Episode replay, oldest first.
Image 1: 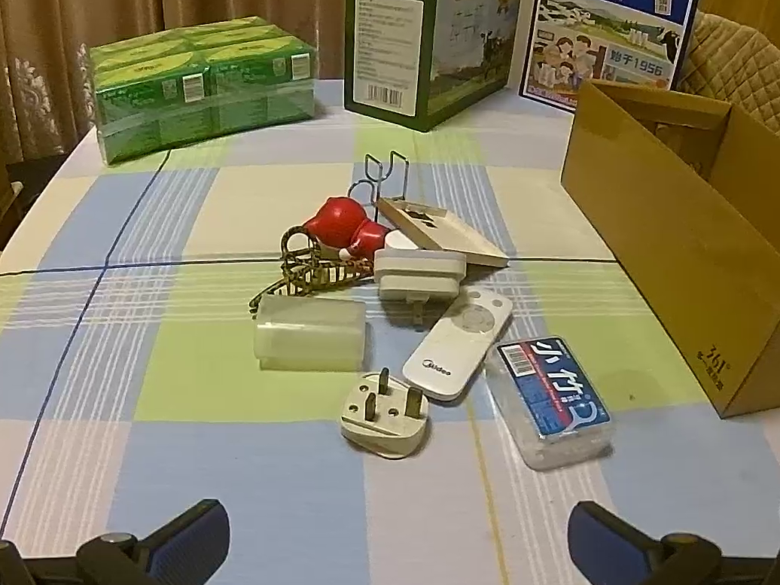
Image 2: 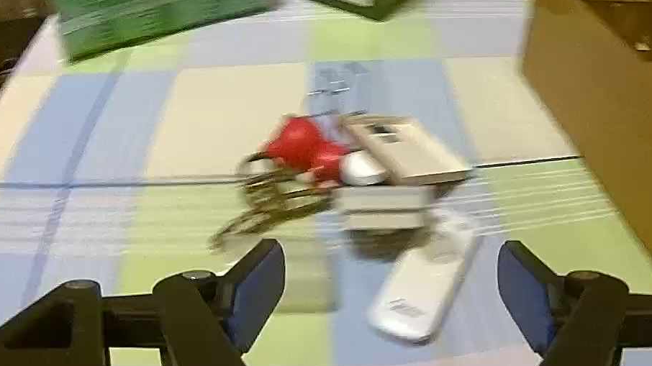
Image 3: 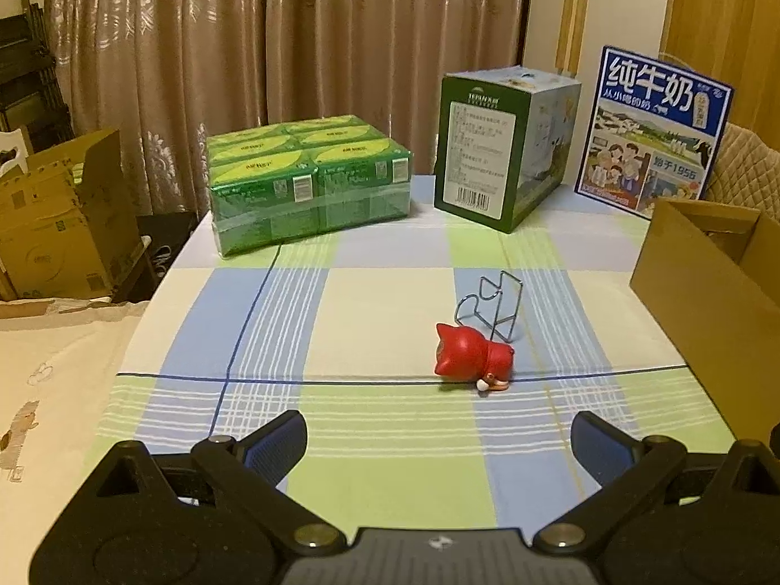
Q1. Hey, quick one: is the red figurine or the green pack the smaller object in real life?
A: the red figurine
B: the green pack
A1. A

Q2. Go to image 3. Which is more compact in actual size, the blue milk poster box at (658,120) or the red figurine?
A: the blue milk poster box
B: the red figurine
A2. B

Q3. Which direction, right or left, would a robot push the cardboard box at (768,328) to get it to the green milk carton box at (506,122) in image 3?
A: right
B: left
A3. B

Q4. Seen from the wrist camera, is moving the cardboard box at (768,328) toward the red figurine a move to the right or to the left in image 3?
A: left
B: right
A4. A

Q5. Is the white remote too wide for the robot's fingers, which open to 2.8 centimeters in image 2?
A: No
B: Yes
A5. B

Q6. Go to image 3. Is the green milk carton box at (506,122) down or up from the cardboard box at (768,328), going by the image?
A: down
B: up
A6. B

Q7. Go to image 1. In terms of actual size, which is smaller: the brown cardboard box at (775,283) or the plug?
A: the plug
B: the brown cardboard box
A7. A

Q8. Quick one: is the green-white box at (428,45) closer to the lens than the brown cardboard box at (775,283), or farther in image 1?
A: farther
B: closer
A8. A

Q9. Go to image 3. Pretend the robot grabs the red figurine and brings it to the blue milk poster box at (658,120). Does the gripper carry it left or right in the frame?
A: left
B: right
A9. B

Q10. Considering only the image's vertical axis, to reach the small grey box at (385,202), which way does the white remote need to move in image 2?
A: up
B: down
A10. A

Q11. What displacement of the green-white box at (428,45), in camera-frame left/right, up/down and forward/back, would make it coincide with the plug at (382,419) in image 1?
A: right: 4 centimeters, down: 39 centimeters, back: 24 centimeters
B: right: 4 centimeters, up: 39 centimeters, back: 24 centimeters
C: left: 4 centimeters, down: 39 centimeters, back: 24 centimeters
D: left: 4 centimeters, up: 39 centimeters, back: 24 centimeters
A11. C

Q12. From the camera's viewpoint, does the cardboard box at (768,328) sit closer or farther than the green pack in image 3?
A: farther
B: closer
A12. B

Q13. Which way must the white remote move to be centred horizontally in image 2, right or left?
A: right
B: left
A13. B

